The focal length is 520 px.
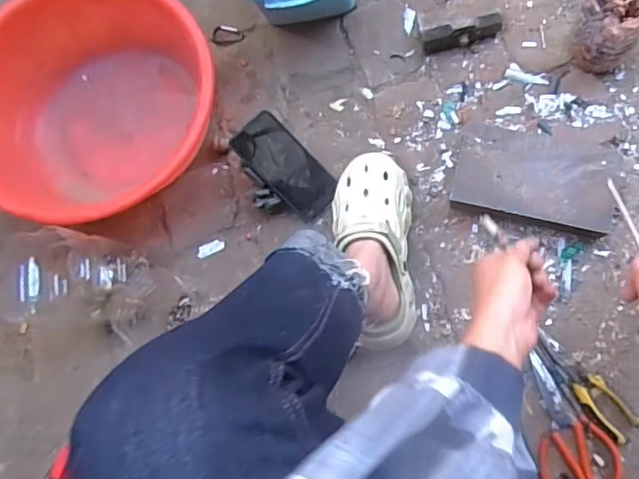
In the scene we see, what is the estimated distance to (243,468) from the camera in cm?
30.3

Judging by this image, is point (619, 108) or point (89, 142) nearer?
point (619, 108)

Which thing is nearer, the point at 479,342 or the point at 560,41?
the point at 479,342

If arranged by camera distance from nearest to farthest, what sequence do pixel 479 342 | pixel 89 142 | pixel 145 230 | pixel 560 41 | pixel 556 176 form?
pixel 479 342
pixel 556 176
pixel 560 41
pixel 145 230
pixel 89 142

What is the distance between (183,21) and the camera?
0.770m

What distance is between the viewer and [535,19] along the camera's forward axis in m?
0.738

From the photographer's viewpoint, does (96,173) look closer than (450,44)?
No

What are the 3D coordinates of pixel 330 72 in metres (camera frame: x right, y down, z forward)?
(0.022, -0.266, 0.826)

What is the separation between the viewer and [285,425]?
1.050ft

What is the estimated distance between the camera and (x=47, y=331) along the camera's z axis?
2.899ft

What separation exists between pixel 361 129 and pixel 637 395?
54.7 cm

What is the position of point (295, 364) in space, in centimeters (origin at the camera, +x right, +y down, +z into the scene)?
(-1.2, 8.2, 36.4)

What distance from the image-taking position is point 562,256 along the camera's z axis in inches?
27.41

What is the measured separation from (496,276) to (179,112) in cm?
61.7

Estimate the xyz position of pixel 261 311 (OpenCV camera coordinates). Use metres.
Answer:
(-0.040, 0.053, 0.422)

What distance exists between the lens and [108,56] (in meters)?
0.902

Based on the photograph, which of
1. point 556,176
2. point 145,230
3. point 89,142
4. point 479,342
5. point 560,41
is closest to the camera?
point 479,342

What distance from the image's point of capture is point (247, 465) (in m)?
0.304

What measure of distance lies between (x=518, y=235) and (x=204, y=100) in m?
0.473

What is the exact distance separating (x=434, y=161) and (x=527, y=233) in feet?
0.570

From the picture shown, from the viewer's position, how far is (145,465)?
29.1 centimetres

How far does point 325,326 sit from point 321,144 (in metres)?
0.427

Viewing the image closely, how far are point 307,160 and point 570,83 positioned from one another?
0.412m
